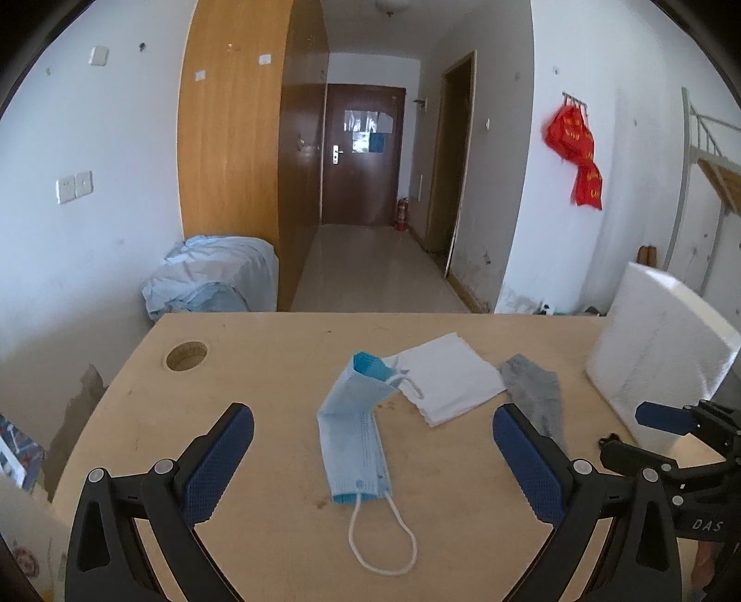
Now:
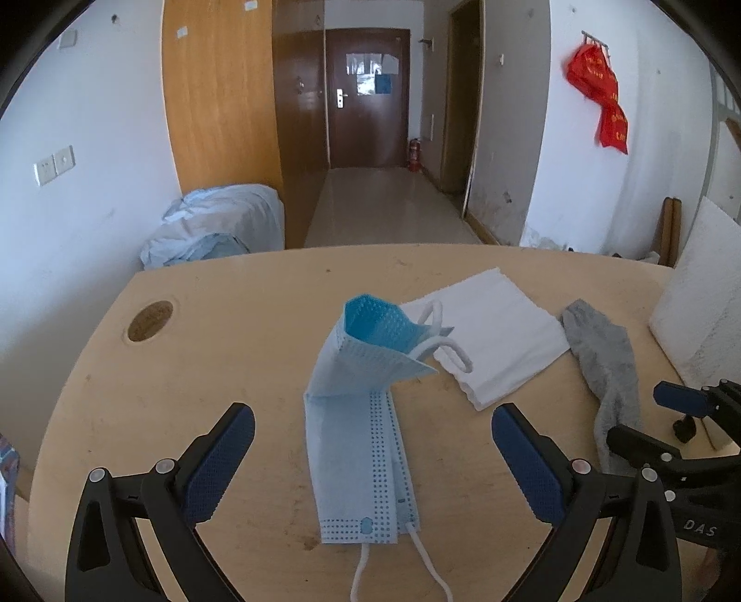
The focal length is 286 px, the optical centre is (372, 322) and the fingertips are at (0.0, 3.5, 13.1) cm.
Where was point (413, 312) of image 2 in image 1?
[389, 362]
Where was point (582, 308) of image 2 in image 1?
[519, 360]
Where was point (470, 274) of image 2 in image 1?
[434, 337]
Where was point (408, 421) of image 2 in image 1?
[385, 431]
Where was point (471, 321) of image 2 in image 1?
[430, 370]
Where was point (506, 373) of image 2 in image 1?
[453, 404]
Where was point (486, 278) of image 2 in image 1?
[446, 340]
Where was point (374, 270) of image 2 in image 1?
[363, 333]
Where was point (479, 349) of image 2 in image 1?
[434, 388]
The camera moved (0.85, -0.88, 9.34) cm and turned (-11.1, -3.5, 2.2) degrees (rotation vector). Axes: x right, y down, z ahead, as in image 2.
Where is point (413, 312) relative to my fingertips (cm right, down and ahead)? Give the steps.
In image 1: (389, 362)
Lens distortion: small
With the camera's turn undone = (389, 362) rotated by (11.1, 3.5, -2.2) degrees = (407, 305)
Shift in y = 305 - 312 = -7 px, too small to triangulate
Depth by eye ~ 19.9 cm
Right of the camera = (x - centre x) * depth / focal length = (413 - 372) * 19.9 / 286 = 2.9 cm
Down from the camera = (y - centre y) * depth / focal length = (312 - 322) * 19.9 / 286 = -0.7 cm
Offset = (right, down, depth) - fingertips = (2.9, -0.7, 19.9) - (0.0, 3.5, 13.1) = (2.9, -4.2, 6.8) cm
Is that point where the fingertips would close? no
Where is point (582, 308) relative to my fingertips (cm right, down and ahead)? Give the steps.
In image 1: (519, 360)
Lens distortion: too large to triangulate
Depth by eye ~ 20.2 cm
Right of the camera ~ 18.6 cm
Down from the camera ~ -1.3 cm
Offset = (right, down, depth) - fingertips = (18.6, -1.3, 20.2) - (0.0, 3.5, 13.1) = (18.6, -4.8, 7.1) cm
Is that point where the fingertips would close? no
